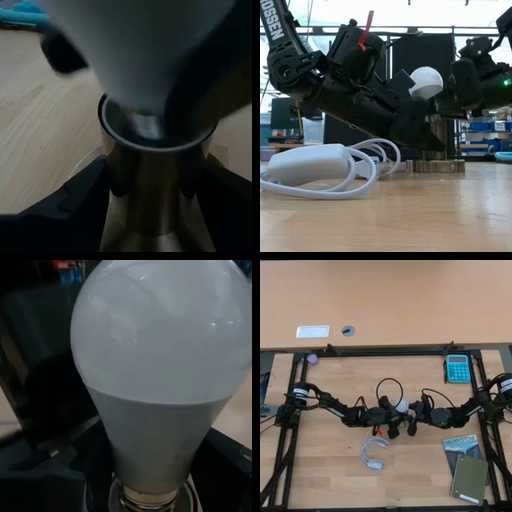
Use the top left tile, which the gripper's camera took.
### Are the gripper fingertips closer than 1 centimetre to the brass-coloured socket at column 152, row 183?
No.

